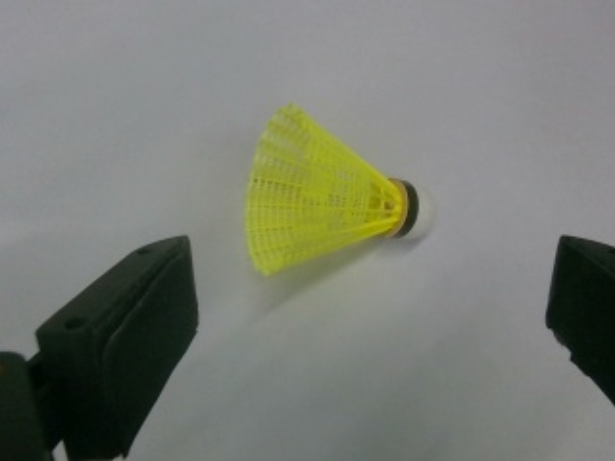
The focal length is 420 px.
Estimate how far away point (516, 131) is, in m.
0.241
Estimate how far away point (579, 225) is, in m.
0.228
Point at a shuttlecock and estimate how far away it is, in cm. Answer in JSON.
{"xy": [327, 196], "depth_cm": 14.8}
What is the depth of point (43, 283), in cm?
15.7
